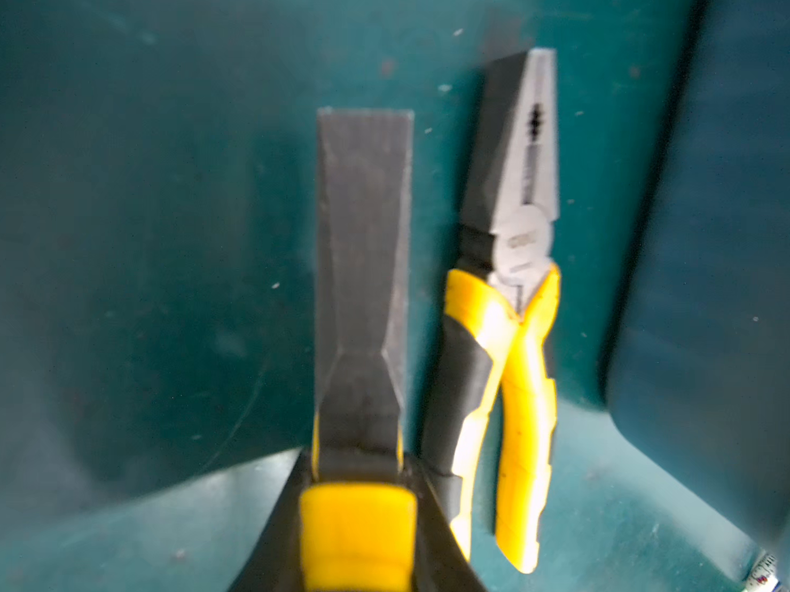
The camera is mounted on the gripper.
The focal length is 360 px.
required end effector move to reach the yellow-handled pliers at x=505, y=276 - right 39 mm; up 43 mm; forward 23 mm
